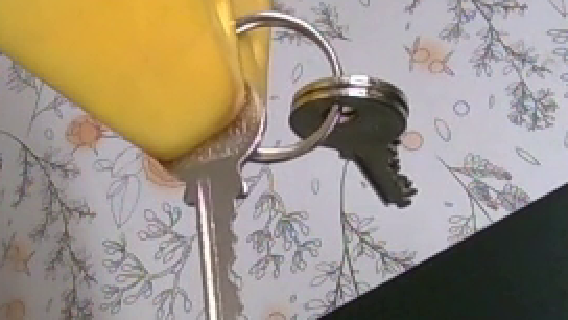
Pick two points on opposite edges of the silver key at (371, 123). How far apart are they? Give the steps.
Real size: about 1.3 cm
Edges: (345, 158), (399, 88)
Apparent size = sqrt((399 - 345)^2 + (158 - 88)^2) = 88 px
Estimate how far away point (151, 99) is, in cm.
10.6
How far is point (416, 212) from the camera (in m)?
0.307
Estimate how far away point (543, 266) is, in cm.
10.7
